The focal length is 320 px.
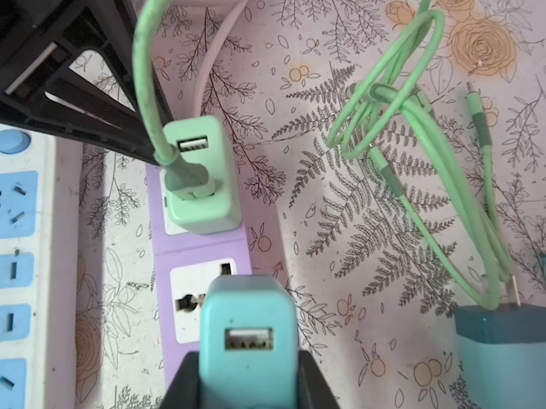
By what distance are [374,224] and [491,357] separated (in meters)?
0.080

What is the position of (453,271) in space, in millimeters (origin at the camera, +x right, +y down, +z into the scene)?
(100, 35, 193)

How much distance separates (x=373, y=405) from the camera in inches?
7.31

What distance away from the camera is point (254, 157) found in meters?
0.205

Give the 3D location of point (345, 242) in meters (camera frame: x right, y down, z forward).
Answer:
(0.042, 0.020, 0.199)

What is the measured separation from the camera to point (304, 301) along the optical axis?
19.3 cm

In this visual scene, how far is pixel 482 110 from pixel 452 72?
32mm

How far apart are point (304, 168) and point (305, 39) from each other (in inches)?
3.38

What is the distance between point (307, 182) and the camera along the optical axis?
0.668ft

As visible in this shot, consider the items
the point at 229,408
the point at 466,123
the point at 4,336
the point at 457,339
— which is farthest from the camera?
the point at 466,123

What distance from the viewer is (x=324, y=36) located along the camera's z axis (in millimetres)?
220

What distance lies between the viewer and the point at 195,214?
0.399ft

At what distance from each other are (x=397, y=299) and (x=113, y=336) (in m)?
0.165

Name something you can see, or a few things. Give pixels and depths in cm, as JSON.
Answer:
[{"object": "teal charger plug", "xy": [247, 346], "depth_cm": 8.4}, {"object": "green charger", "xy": [212, 213], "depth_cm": 12.2}]

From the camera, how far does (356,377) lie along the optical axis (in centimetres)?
18.8

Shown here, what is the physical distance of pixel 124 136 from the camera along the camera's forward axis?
0.150 meters

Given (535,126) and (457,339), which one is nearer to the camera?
(457,339)

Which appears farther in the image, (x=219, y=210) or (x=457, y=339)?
(x=457, y=339)
